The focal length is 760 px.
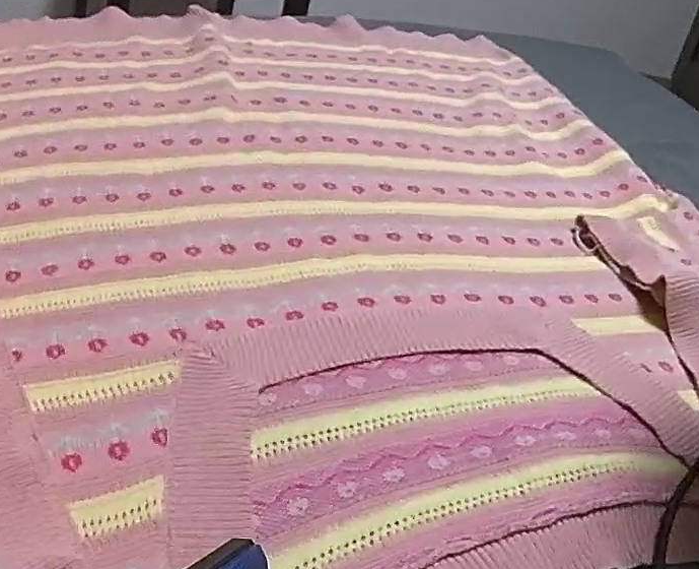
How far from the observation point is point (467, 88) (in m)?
0.611

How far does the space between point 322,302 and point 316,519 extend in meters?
0.118

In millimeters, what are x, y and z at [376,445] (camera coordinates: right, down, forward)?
(9, 57, 271)

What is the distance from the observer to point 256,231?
0.375 m

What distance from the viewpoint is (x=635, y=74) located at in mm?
809

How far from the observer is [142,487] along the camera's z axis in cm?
23.2

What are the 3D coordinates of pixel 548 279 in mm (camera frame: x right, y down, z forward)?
(103, -3, 390)

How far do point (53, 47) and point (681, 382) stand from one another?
47.4 cm

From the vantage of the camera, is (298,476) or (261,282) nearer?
(298,476)

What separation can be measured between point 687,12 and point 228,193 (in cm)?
248.4

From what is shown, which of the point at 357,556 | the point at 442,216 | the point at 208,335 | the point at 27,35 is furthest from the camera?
the point at 27,35

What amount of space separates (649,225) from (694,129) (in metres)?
0.296

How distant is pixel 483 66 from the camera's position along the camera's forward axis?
26.60 inches

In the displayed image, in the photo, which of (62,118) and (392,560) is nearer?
(392,560)

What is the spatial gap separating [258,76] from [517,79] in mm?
246

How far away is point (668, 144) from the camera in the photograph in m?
0.628

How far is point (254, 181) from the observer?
41.4 centimetres

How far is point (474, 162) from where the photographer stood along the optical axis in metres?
0.495

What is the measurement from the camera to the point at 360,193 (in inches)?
16.88

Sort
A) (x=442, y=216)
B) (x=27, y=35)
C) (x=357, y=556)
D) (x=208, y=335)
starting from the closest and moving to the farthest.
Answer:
(x=357, y=556), (x=208, y=335), (x=442, y=216), (x=27, y=35)

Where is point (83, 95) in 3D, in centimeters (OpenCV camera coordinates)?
(-17.4, -12.3, 46.6)

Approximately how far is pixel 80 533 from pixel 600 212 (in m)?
0.374
